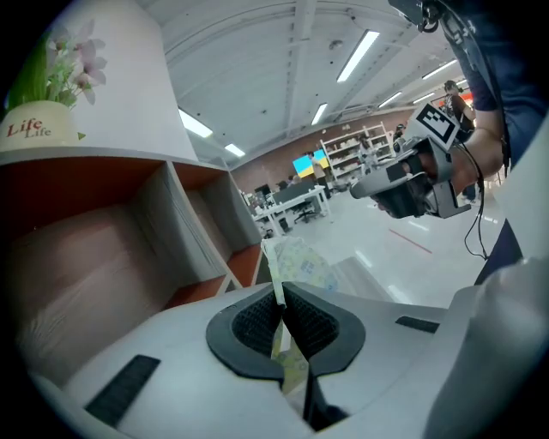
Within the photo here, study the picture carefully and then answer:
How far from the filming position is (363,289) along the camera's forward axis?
38.9 cm

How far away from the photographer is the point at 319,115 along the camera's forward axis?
3.08 metres

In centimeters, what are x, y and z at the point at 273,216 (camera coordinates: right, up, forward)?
(-10.5, 6.8, 307.8)

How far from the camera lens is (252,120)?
2758mm

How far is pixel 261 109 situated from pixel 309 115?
1807 millimetres

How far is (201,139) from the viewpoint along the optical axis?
2.46 meters

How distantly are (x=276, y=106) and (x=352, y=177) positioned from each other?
355.7 centimetres

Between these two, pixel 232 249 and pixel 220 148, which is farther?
pixel 220 148

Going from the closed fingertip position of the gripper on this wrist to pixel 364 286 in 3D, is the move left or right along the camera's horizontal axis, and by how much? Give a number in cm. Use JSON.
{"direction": "right", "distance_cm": 31.1}

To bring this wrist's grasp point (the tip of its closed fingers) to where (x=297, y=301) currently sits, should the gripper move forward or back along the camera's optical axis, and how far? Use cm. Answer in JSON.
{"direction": "back", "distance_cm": 2.5}

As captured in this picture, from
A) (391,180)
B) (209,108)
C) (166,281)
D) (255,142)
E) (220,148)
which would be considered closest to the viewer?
(391,180)

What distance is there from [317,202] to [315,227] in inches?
26.70

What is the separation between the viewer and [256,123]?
2.99m

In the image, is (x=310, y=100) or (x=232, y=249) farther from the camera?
(x=310, y=100)

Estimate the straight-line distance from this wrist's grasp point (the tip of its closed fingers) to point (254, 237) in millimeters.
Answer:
355

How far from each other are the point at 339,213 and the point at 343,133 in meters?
3.61

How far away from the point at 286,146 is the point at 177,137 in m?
4.88

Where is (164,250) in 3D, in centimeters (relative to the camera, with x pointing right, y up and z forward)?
(-21.0, -5.8, 19.2)

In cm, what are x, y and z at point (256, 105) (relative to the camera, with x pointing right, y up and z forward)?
(-46.1, 243.4, 223.7)

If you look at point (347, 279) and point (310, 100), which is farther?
point (310, 100)

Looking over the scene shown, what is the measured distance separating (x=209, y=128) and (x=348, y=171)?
4.62 meters

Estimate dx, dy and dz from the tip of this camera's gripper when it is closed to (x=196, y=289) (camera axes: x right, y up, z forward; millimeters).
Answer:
(-144, -65, 72)

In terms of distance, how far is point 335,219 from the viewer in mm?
2663

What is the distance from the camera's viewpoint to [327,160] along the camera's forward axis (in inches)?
173.41

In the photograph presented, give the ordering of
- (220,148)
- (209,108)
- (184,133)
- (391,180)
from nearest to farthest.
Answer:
(391,180)
(184,133)
(209,108)
(220,148)

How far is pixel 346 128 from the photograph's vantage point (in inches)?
161.69

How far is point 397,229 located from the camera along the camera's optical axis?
1.48 meters
